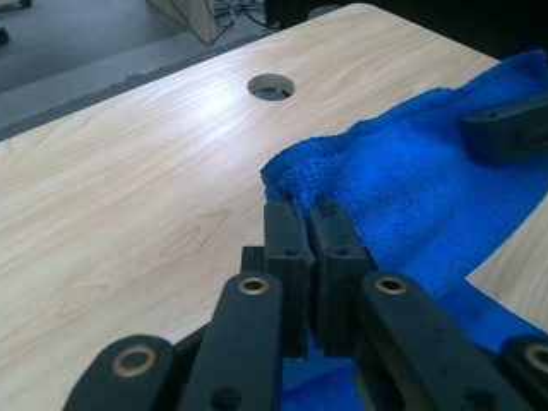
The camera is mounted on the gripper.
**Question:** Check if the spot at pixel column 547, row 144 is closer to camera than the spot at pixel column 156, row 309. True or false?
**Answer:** True

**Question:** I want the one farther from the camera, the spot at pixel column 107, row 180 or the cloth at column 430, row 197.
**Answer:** The spot at pixel column 107, row 180

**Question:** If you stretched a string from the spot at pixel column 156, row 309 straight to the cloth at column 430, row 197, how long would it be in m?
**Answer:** 0.174 m

